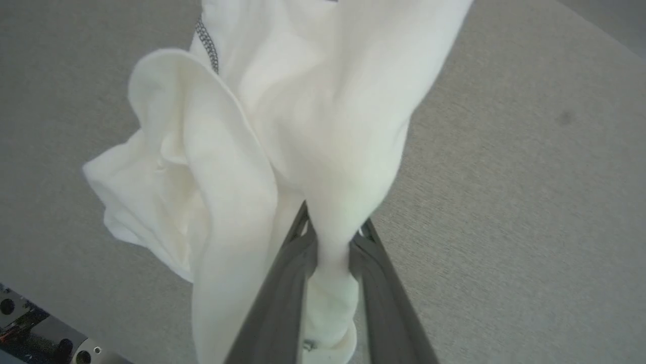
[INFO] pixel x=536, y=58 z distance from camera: 213 millimetres
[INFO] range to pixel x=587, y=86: 215 millimetres
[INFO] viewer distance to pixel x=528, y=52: 213 millimetres
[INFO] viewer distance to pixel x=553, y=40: 216 millimetres
